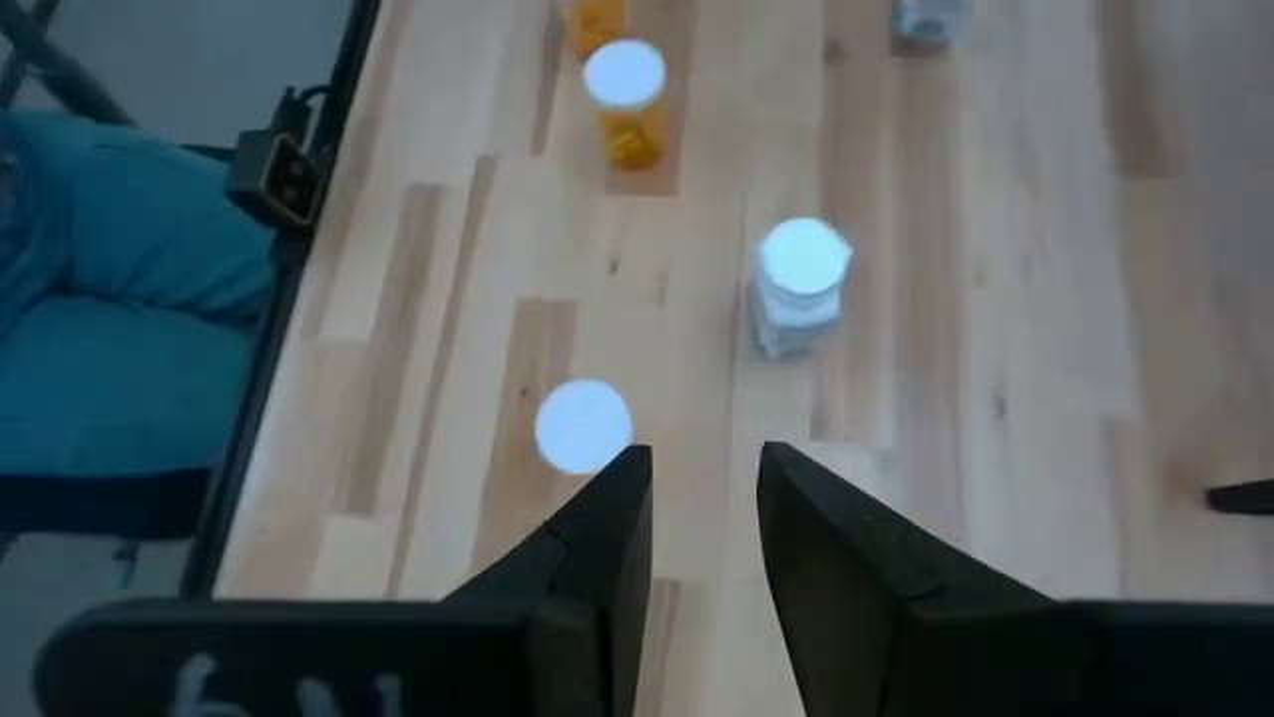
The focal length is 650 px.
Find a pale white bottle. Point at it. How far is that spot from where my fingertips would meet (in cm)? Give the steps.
Where the fingertips would meet: pixel (705, 473), depth ≈ 10.9 cm
Pale white bottle: pixel (803, 251), depth ≈ 30.0 cm
Forward = object depth - fingertip depth = 30.0 - 10.9 = 19.1 cm
Right of the fingertips ≈ 6.4 cm
Down from the fingertips ≈ -7.0 cm
Distance = sqrt(forward^2 + right^2 + down^2) = sqrt(19.1^2 + 6.4^2 + (-7.0)^2) = 21.3 cm
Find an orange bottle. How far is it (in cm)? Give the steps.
Position in the image: (626, 72)
Edge pixels: (625, 40), (625, 168)
Span in pixels = 168 - 40 = 128 px
Real span ≈ 7.5 cm
Distance from the camera = focal length * real span / span in pixels = 650 * 7.5 / 128 = 38.1 cm
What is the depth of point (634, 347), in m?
0.381
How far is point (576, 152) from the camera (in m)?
0.426
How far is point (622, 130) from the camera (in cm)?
38.4
